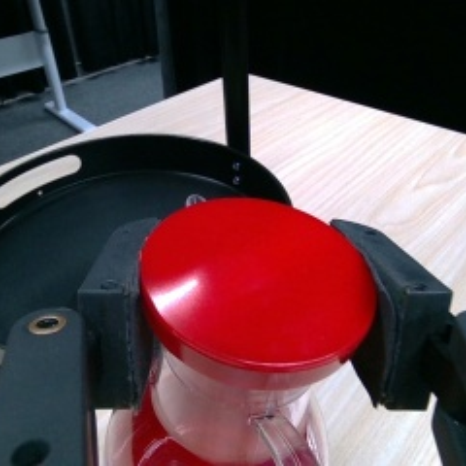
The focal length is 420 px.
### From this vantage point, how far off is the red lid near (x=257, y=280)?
about 8.1 cm

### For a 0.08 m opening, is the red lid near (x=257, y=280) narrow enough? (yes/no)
yes

